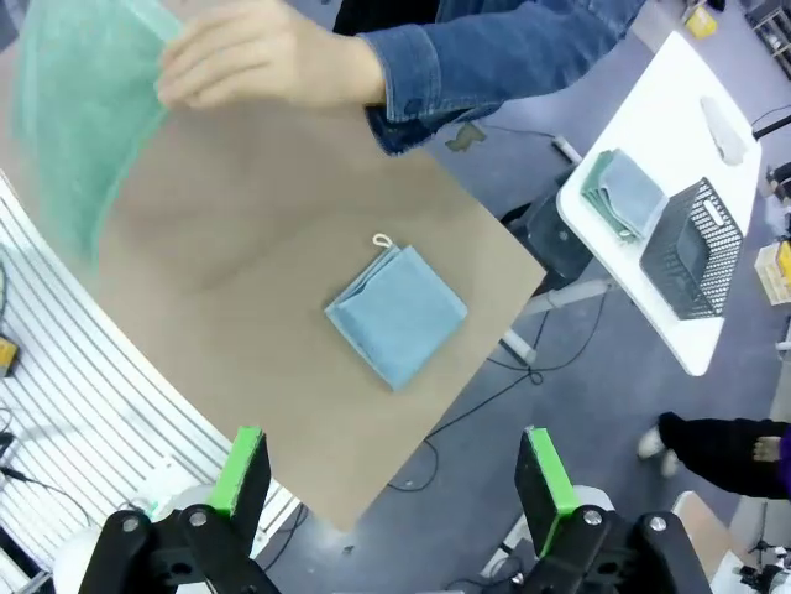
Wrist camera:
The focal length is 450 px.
**Which is nearer to the camera, would you say: the basket at column 676, row 260 or the pale blue towel at column 397, row 314?**
The pale blue towel

**the pale blue towel at column 397, row 314, width**
18.3 cm

**How long would a straight line from the basket at column 676, row 260 to the pale blue towel at column 397, row 314 be?**
61.7 cm

